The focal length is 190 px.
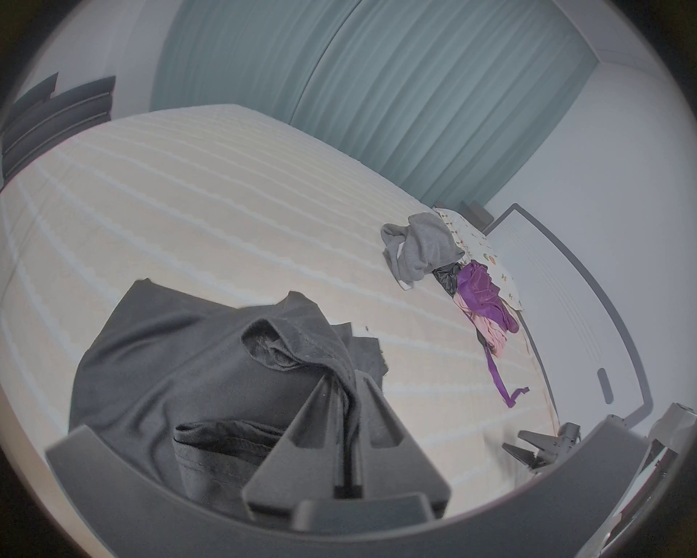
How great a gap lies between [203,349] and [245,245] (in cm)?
16.9

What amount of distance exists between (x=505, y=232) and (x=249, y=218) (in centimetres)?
147.3

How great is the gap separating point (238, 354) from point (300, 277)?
0.496ft

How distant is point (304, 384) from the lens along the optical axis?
5.62 inches

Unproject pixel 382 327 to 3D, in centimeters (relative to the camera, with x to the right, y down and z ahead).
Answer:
(5.4, 7.6, 28.9)

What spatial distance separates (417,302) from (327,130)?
1370 millimetres

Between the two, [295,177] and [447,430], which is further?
[295,177]

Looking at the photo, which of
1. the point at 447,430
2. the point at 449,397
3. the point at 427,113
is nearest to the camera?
the point at 447,430

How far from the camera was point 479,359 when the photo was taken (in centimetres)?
37.4

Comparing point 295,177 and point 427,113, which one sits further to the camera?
point 427,113

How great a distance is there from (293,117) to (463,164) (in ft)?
4.288

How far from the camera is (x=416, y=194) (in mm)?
1411

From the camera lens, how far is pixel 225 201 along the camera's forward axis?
0.284 metres

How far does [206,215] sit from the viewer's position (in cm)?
24.5

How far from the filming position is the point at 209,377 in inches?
4.54

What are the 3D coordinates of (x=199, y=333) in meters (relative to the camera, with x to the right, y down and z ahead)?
(-0.131, 0.048, 0.137)

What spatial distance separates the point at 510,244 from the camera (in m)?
0.962

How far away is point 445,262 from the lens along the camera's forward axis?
48.3cm

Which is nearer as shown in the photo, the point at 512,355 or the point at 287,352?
the point at 287,352

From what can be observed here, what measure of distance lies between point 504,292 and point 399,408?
32.75 inches

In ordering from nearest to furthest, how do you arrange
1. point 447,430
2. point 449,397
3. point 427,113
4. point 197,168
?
point 447,430
point 449,397
point 197,168
point 427,113

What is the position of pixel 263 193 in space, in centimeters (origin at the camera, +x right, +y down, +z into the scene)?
(-17.5, -17.9, 35.2)

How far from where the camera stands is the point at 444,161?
1.179 m
